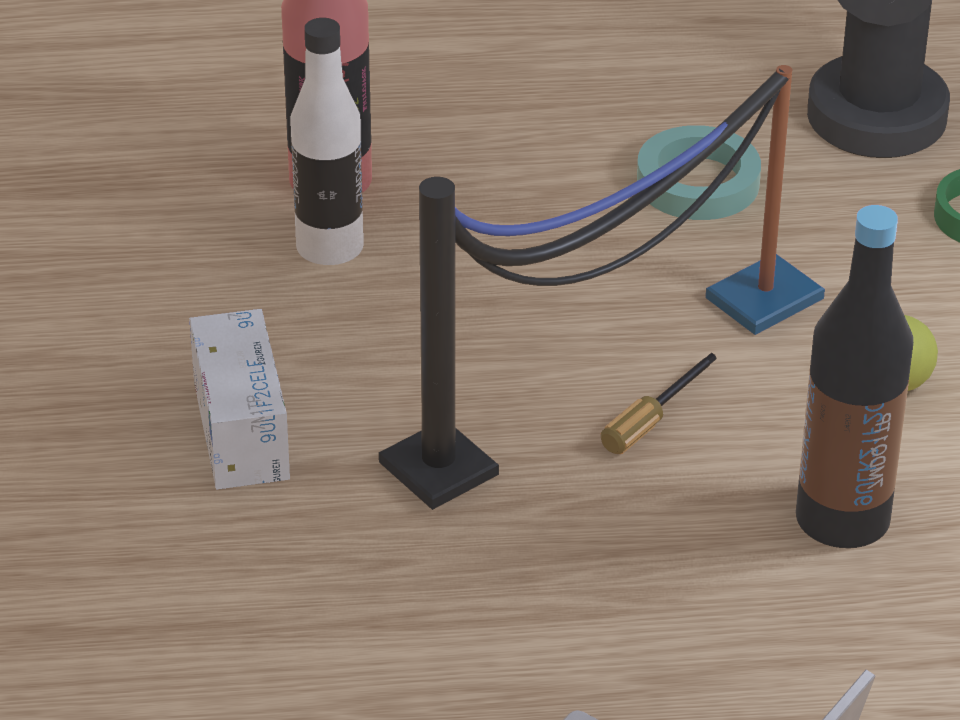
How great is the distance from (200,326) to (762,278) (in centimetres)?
49.1

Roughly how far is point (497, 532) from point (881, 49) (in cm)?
64.0

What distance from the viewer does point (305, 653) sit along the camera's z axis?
226.8 centimetres

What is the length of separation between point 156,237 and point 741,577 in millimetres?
653

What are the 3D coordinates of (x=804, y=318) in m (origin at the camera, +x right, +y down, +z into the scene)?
(0.280, -0.036, 2.575)

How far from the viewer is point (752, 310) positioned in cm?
256.0

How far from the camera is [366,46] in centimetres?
262.0

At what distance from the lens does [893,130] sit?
273.1 centimetres

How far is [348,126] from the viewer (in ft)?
8.348

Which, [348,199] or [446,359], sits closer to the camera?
[446,359]

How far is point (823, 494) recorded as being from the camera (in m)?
2.330

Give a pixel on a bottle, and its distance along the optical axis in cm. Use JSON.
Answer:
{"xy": [856, 397], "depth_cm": 225.6}

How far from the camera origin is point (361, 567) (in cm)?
233.9

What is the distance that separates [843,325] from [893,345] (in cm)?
4.1

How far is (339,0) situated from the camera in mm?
2573

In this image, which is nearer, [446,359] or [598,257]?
[446,359]

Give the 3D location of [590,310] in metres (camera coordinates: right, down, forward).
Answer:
(0.096, -0.043, 2.582)

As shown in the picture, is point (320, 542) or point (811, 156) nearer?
point (320, 542)
